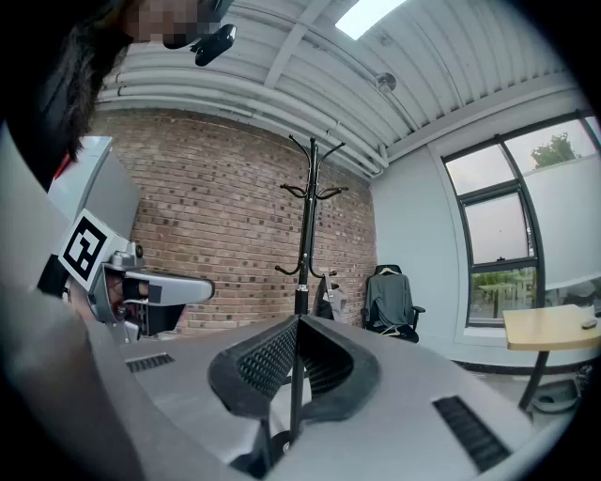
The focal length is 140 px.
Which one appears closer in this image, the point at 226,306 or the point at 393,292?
the point at 226,306

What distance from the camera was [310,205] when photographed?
60.3cm

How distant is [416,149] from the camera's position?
4.833 feet

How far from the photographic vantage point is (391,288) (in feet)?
4.822

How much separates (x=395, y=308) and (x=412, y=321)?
260mm

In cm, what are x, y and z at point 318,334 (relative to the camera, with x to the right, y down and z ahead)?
(1.2, 6.2, 8.6)

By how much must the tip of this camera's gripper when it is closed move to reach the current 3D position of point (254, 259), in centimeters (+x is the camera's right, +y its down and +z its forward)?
(-36.7, 7.8, 100.4)

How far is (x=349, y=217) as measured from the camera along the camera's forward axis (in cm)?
176.5

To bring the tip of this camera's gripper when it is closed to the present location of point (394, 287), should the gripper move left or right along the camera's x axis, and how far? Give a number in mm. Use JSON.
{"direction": "right", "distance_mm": 1104}

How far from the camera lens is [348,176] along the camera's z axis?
6.319ft

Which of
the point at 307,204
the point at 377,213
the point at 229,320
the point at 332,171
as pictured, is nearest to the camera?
the point at 307,204

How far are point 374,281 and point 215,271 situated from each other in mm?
1671

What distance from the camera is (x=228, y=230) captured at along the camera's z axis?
1.041m

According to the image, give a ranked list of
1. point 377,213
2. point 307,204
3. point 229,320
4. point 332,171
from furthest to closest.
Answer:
point 377,213 > point 332,171 > point 229,320 > point 307,204

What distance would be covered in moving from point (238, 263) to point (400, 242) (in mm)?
1937

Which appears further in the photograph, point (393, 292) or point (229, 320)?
point (393, 292)

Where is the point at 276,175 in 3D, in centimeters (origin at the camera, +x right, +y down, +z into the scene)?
(-24.6, -68.2, 132.5)

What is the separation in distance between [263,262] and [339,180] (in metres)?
1.455

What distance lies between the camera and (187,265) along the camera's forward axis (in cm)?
85.6

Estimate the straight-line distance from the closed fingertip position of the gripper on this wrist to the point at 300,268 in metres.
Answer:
0.438

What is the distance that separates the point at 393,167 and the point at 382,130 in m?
0.585

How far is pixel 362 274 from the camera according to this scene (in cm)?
173.9

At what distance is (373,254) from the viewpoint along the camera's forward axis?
1.923 metres

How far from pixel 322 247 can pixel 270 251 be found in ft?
1.823

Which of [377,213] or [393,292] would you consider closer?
[393,292]

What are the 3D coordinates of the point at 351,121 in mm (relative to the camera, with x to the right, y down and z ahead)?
(669, -1622, 1488)

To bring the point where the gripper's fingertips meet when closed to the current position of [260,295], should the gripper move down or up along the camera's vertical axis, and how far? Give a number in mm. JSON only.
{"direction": "down", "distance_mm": 367}
